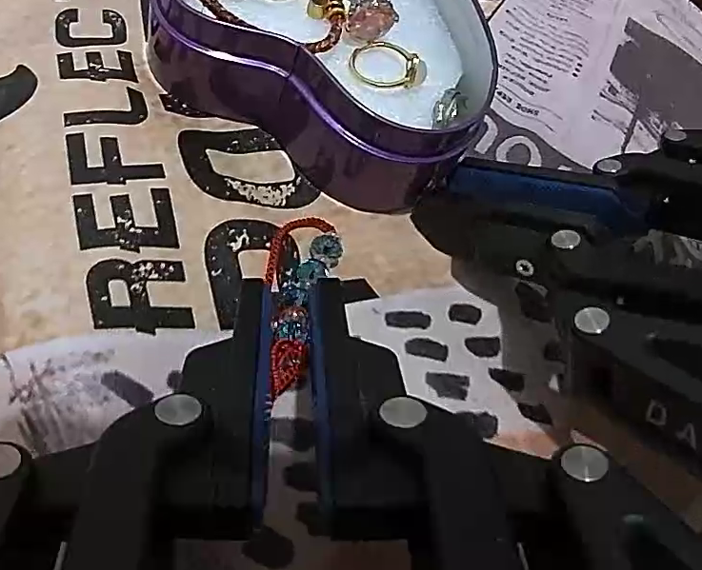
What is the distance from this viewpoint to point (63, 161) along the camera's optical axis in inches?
4.92

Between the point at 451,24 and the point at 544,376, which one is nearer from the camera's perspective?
the point at 544,376

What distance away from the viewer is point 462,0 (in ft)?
0.550

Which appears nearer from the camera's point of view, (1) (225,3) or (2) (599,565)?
(2) (599,565)

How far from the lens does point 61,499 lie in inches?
2.74

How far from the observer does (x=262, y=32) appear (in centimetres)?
13.1

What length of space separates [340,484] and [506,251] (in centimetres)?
8.2

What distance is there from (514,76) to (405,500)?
0.168 meters

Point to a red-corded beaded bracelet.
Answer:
(298, 297)

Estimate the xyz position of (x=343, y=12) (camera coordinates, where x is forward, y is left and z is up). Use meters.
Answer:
(0.158, 0.001, 0.079)

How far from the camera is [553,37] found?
215mm

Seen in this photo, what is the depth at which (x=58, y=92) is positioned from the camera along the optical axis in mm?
134

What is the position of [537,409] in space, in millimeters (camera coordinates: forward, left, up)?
(137, -45, -32)

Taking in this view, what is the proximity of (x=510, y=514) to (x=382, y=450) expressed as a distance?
2.1 cm

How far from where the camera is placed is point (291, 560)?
10.2 centimetres

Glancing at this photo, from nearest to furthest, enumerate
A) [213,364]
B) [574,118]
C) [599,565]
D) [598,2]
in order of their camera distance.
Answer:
1. [599,565]
2. [213,364]
3. [574,118]
4. [598,2]

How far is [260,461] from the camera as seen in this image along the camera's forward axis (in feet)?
0.261

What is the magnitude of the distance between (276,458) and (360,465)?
0.036 meters
